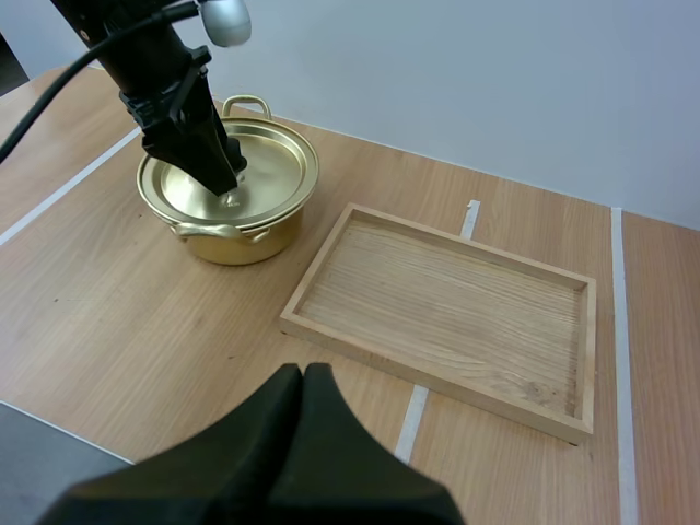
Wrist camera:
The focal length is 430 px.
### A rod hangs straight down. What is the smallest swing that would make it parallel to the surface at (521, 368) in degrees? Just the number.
90

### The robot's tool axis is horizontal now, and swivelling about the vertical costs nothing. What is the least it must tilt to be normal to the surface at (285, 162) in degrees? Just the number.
80

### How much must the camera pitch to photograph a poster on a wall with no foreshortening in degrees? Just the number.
51

